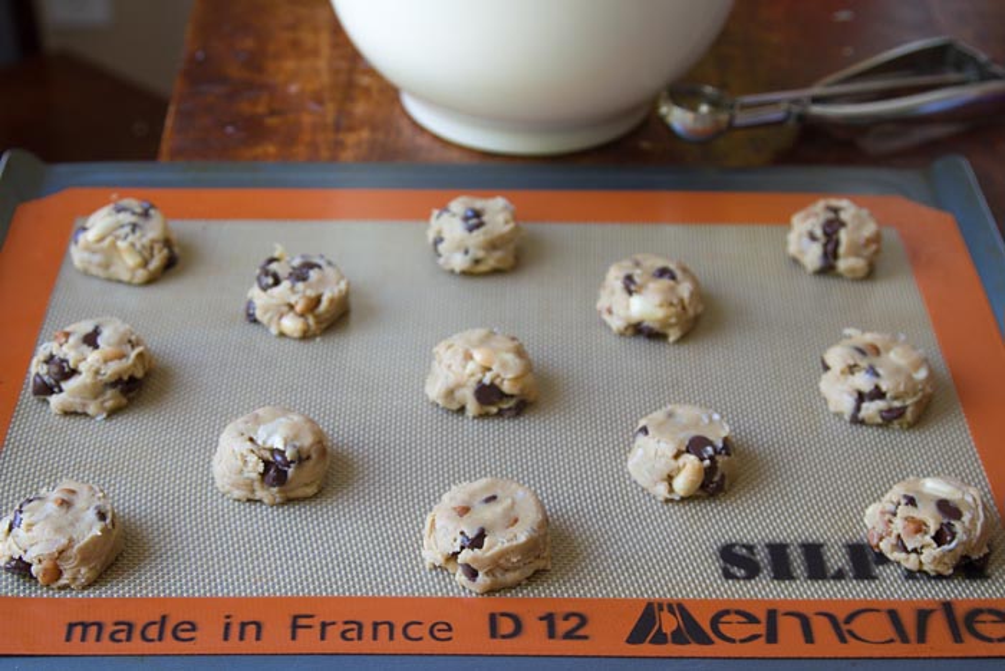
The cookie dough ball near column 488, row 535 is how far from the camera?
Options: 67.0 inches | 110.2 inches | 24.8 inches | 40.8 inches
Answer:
24.8 inches
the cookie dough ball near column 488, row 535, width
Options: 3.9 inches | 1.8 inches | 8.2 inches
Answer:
1.8 inches
